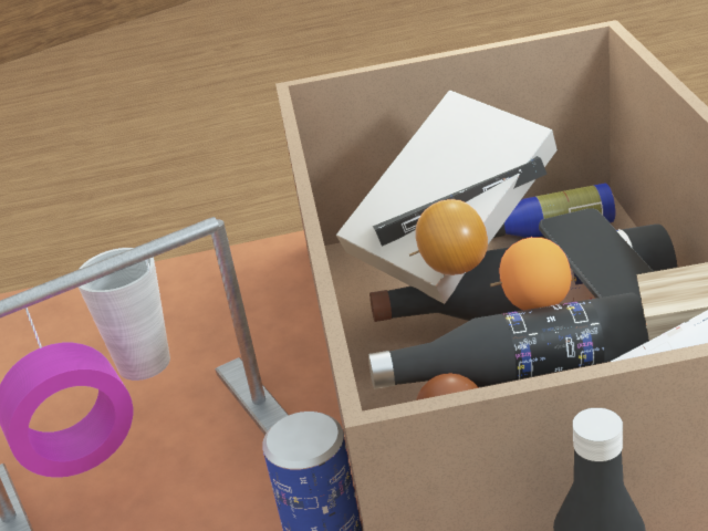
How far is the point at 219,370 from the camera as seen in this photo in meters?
1.115

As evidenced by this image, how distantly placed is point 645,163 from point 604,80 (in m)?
0.128

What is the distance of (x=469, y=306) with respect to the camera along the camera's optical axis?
3.414 feet

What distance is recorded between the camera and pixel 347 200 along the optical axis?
1.283 m

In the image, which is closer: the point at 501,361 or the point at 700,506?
the point at 700,506

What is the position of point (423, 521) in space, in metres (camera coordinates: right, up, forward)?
(0.050, -0.183, 0.757)

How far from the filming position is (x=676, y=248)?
1.132 meters

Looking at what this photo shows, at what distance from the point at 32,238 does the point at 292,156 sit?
1863 mm

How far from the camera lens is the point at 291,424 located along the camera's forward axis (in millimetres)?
860

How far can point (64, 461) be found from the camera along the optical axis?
920 mm

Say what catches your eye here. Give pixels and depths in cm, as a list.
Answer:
- box (441,170): 107.8 cm
- bottle (556,206): 123.3 cm

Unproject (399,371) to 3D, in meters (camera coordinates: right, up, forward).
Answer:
(0.038, -0.087, 0.873)

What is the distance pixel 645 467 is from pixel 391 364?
0.724 feet

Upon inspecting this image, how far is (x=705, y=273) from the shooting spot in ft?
2.761

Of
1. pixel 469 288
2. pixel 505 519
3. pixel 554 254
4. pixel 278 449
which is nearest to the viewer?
pixel 505 519

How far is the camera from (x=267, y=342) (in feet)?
3.821

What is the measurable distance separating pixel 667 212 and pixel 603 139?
0.595 feet
